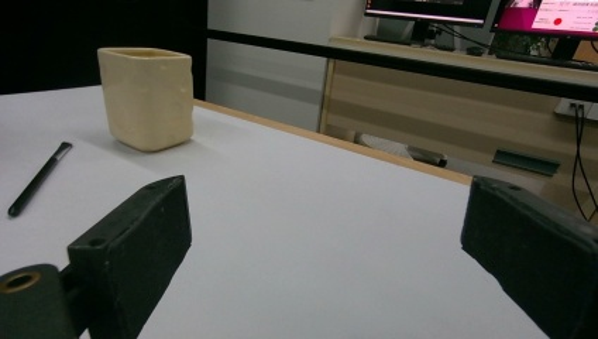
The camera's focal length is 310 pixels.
What's the minimum gripper opening that fits around the cream square cup at (147, 96) (millimetres)? No need to be exact. Answer: 99 mm
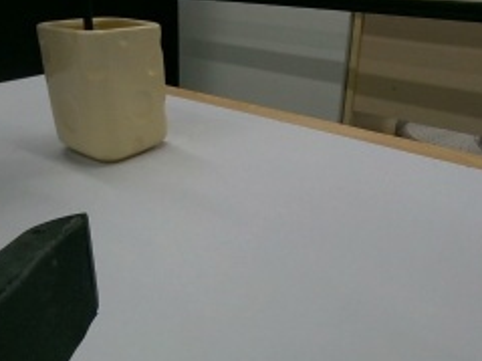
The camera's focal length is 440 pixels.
What's the minimum gripper opening that fits around the cup at (103, 83) (millimetres)? No need to be exact. Answer: 98 mm
